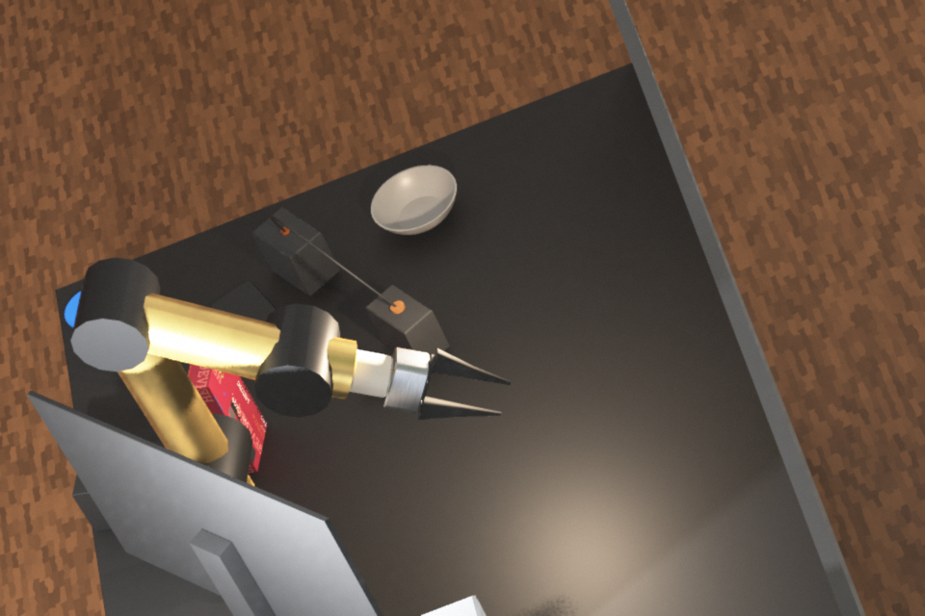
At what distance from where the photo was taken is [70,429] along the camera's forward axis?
4314mm

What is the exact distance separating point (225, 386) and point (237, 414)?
5.0 cm

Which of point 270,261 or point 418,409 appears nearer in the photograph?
point 418,409

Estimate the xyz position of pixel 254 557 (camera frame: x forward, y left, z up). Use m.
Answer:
(4.236, 0.265, -0.319)

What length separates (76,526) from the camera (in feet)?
19.951

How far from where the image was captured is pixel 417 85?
6620 millimetres

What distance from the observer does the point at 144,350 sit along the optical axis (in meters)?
4.247

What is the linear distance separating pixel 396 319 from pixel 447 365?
43.3 centimetres

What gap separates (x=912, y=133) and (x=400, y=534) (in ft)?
6.160

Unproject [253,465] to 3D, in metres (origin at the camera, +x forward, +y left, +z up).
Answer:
(4.712, 0.296, -0.224)

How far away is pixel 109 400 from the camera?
16.162 feet

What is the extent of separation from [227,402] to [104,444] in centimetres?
40.4

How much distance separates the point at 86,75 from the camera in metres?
6.997

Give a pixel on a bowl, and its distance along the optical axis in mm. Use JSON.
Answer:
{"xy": [414, 199], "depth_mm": 5002}

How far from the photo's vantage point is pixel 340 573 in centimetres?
408.3

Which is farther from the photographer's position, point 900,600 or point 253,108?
point 253,108

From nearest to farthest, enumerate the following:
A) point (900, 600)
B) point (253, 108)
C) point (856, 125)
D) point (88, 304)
point (88, 304) < point (900, 600) < point (856, 125) < point (253, 108)

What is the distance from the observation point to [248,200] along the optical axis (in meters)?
6.549
